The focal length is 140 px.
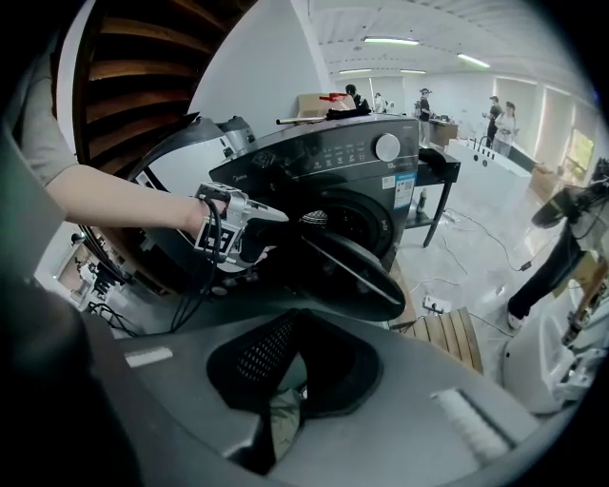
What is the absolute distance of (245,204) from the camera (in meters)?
0.241

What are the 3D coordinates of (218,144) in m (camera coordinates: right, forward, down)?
(-0.420, 0.580, -0.478)

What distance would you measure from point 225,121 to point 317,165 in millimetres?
1699

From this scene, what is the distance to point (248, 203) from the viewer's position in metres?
0.264

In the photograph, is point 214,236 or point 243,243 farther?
point 243,243

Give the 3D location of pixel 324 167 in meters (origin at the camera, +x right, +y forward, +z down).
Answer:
(0.054, 0.324, -0.173)

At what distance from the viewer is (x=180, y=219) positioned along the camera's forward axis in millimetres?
180

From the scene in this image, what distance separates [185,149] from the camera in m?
0.434

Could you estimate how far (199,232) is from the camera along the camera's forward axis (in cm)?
18.0

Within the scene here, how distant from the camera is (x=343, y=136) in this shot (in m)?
0.270

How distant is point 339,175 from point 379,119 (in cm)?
16.6

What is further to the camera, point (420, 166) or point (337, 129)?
point (420, 166)

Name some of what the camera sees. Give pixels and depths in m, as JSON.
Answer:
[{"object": "dark front-loading washing machine", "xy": [355, 152], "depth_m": 0.292}]

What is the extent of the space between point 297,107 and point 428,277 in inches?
79.24

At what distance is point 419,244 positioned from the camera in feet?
3.745

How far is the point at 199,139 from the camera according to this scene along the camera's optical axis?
0.468 m

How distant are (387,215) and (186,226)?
0.504 m

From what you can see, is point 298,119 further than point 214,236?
Yes
